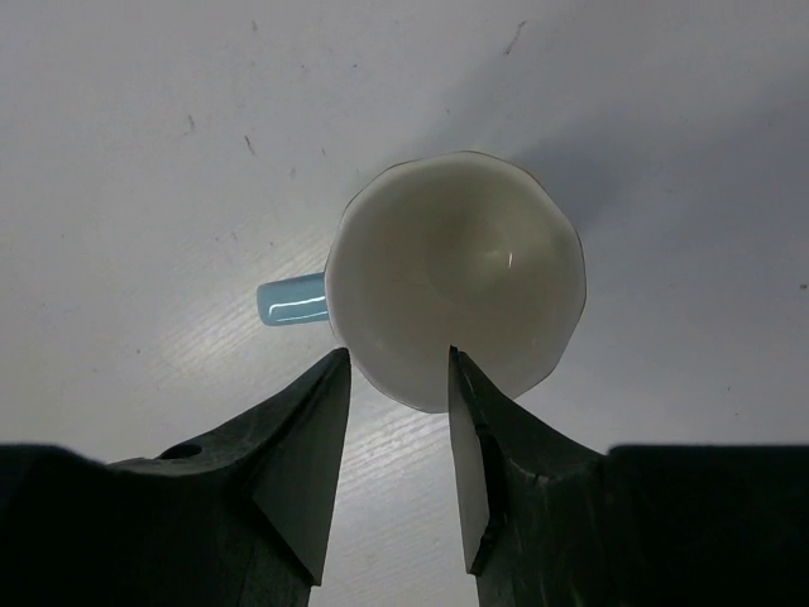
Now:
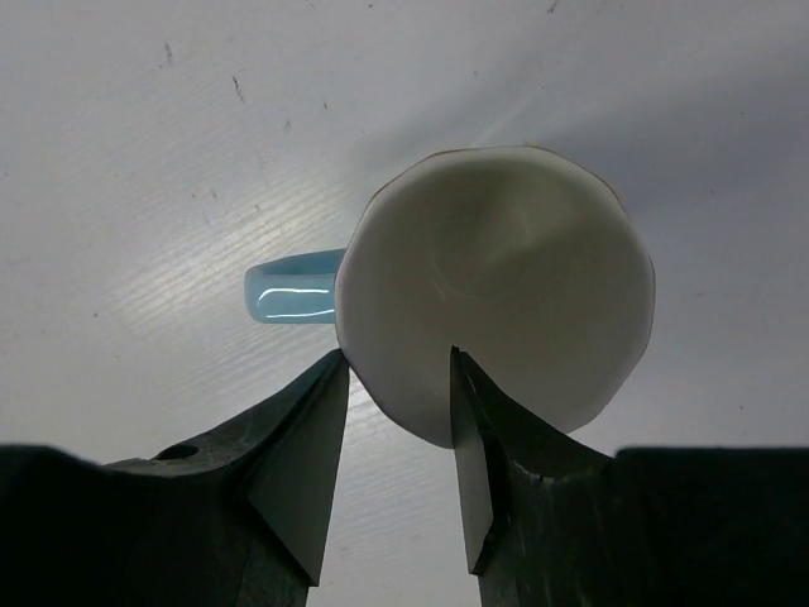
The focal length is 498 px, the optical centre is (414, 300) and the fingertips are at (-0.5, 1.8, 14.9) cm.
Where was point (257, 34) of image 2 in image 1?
[262, 99]
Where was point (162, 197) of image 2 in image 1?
[191, 243]
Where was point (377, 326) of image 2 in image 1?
[368, 323]
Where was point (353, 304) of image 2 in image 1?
[343, 302]
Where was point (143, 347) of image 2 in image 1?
[180, 376]
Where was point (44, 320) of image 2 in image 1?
[95, 360]
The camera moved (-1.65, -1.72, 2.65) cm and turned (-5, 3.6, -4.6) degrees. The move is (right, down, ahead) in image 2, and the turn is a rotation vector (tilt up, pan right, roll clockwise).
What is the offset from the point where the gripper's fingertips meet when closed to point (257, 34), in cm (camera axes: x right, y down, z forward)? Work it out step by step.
In image 1: (262, 99)
Lens distortion: small, but the parallax is too slight for a reliable depth
Depth ≈ 22.5 cm
Right of the camera ≈ -7.2 cm
Down from the camera ≈ -12.2 cm
From the fingertips = (right, down, depth) − fingertips = (-7.2, -12.2, 22.5) − (-0.5, 1.8, 14.9) = (-6.7, -14.0, 7.6) cm
If I closed now, would that point be between the fingertips? no
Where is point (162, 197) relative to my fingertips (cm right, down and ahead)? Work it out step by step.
In image 1: (191, 243)
Lens distortion: small
Corrected for the turn = (191, 243) rotated by (5, -3.6, 4.6) degrees = (156, 176)
Disparity in y = 176 − 197 = -21 px
Pixels from centre = 176 − 300 = -124 px
Depth = (focal length × move down − pixels from centre × move ahead) / disparity = (498 × (-1.72) − (-124) × 2.65) / (-21) = (-856.56 − (-328.6)) / (-21) = -527.96 / (-21) = 25.1 cm
Right of the camera ≈ -12.9 cm
Down from the camera ≈ -5.2 cm
From the fingertips = (right, down, depth) − fingertips = (-12.9, -5.2, 25.1) − (-0.5, 1.8, 14.9) = (-12.4, -7.0, 10.2) cm
If I closed now, would that point be between the fingertips? no
